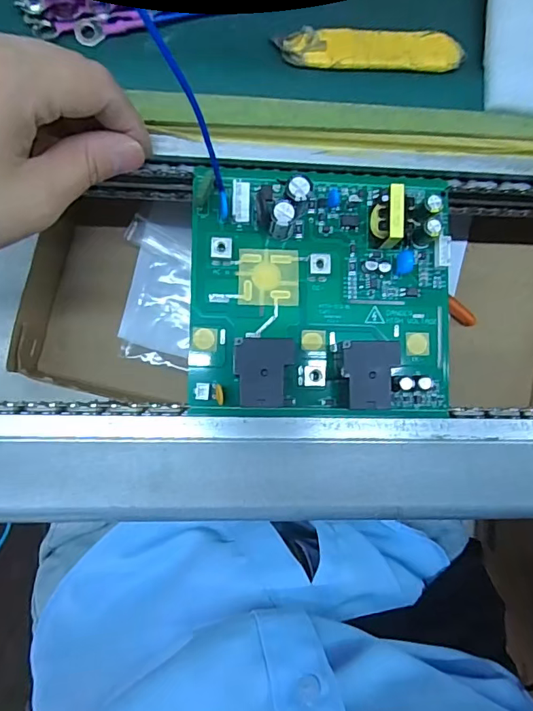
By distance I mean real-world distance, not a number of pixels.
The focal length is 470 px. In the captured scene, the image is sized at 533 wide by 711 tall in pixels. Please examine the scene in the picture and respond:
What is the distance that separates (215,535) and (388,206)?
251mm

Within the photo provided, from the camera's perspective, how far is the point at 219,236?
0.231m

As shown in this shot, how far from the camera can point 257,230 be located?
234 mm

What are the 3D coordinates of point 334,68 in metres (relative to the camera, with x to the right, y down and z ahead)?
(0.033, -0.139, 0.228)

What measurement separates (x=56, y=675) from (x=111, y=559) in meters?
0.085

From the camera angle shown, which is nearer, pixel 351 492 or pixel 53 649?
pixel 351 492

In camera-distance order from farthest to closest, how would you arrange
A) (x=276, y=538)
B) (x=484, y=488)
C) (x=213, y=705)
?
(x=276, y=538) → (x=484, y=488) → (x=213, y=705)

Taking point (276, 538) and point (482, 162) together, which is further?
point (276, 538)

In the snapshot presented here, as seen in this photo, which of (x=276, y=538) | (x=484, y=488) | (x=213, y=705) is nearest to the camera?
(x=213, y=705)

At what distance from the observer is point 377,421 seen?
227mm

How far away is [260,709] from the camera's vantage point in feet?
0.657

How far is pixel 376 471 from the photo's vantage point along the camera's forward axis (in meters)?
0.219

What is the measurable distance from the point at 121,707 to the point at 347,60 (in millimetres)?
305

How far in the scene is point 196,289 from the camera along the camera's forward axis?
0.751 ft

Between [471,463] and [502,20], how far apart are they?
0.702ft

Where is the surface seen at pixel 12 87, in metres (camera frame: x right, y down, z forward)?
(-0.082, -0.086, 0.151)

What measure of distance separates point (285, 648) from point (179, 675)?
51mm

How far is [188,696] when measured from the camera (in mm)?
203

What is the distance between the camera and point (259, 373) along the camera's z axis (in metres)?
0.210

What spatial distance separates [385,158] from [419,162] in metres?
0.017

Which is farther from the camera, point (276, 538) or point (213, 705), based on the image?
point (276, 538)

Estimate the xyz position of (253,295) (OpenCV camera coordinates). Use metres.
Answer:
(-0.006, -0.030, 0.232)

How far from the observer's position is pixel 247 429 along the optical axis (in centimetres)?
22.0
